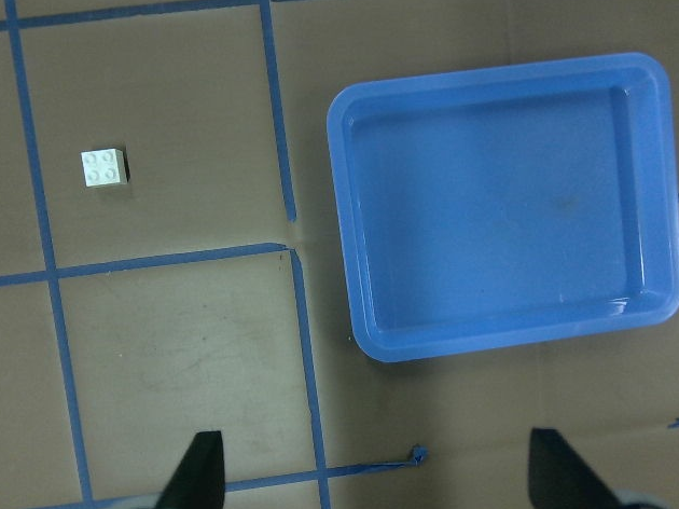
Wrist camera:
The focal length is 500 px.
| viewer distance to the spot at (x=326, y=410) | 20.3 in |
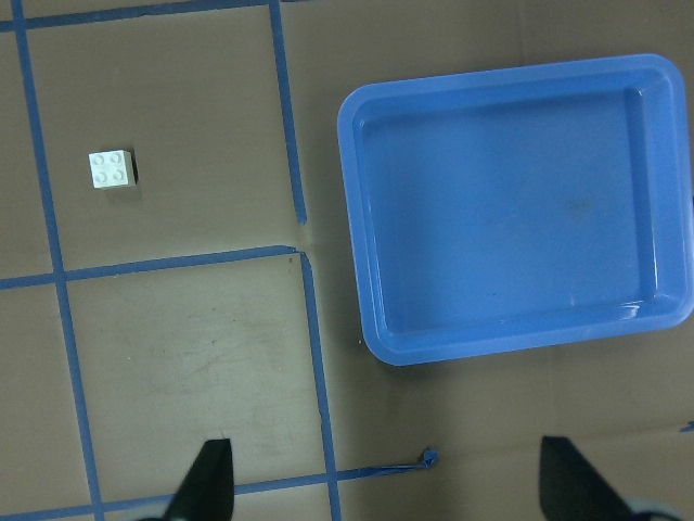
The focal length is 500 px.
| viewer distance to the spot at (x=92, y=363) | 19.7 in |
